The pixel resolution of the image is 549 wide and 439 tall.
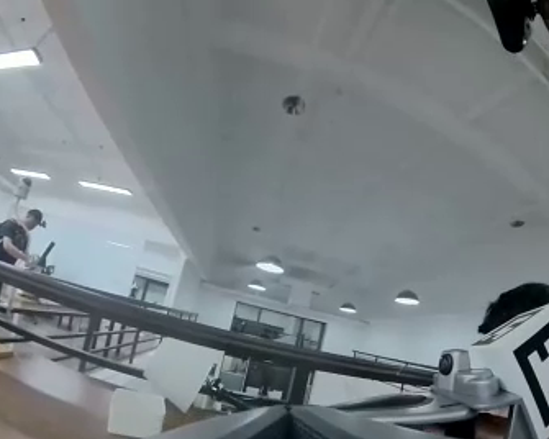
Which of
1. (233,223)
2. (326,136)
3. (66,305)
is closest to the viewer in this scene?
(66,305)

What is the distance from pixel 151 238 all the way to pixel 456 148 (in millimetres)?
5506

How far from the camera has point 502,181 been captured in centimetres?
237.7

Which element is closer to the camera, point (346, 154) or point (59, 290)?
point (59, 290)

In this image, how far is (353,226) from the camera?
13.108 ft

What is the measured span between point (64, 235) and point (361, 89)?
571.1 centimetres

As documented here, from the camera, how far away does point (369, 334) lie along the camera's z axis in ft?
20.557

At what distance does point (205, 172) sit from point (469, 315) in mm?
6083

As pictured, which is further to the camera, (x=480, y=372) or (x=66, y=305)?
(x=66, y=305)

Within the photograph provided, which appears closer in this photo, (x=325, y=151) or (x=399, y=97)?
(x=399, y=97)

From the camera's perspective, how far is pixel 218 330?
31.66 inches

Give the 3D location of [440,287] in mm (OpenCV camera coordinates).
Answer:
(3509, 1283, 4452)

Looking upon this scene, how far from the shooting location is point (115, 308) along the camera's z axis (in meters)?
0.761

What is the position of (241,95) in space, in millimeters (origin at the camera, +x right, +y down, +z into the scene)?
(-366, -1388, 2768)

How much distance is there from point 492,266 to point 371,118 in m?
3.411

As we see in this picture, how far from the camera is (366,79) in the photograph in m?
2.269

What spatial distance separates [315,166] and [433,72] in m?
1.726

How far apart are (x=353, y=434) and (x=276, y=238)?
4.868 metres

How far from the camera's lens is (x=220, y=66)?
253.1cm

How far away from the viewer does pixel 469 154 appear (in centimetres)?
237.4

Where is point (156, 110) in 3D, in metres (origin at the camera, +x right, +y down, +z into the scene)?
(-0.947, -0.919, 1.958)

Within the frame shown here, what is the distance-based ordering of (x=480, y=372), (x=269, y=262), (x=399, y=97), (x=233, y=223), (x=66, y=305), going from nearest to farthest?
(x=480, y=372) < (x=66, y=305) < (x=399, y=97) < (x=269, y=262) < (x=233, y=223)

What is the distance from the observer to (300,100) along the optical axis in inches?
80.95
